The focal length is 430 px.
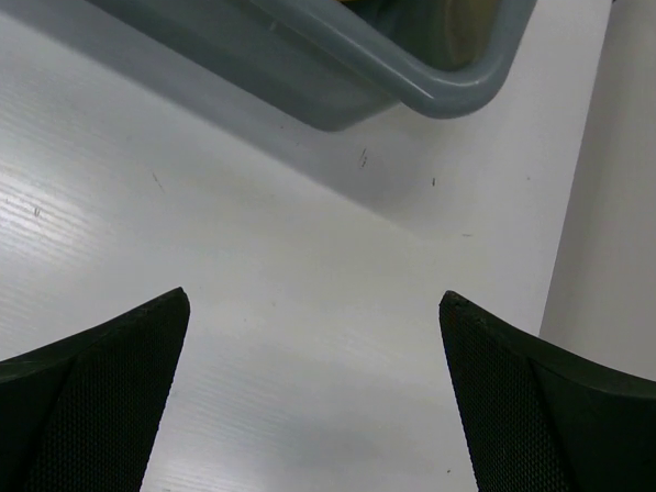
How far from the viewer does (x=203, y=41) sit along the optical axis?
10.46 inches

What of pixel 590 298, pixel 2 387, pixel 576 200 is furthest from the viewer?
pixel 576 200

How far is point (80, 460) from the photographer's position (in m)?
0.087

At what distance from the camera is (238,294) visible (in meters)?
0.301

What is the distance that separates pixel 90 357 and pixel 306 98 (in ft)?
0.766

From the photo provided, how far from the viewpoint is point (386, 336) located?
1.127ft

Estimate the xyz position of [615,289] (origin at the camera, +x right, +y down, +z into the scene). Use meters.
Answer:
(0.262, 0.040, 0.388)

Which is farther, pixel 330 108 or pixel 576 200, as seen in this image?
pixel 576 200

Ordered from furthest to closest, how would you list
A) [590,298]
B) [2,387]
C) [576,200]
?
1. [576,200]
2. [590,298]
3. [2,387]

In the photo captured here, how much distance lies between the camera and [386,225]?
35.3cm

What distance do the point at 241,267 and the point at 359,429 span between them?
0.502 feet

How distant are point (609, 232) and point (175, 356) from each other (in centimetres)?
43.0

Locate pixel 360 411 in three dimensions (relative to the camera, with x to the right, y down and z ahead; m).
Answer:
(0.025, 0.126, 0.329)

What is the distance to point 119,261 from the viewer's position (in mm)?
273

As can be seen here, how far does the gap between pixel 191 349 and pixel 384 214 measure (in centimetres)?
17.9

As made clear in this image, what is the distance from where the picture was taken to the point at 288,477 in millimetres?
303

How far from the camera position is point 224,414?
290 mm

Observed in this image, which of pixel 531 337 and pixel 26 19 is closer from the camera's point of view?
pixel 531 337

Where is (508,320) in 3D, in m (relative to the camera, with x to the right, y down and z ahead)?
(0.166, 0.068, 0.395)

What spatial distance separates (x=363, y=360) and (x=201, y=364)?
12.1 centimetres

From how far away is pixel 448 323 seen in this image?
5.35 inches

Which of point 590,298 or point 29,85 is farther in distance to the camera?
point 590,298

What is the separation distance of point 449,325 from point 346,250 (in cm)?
20.5
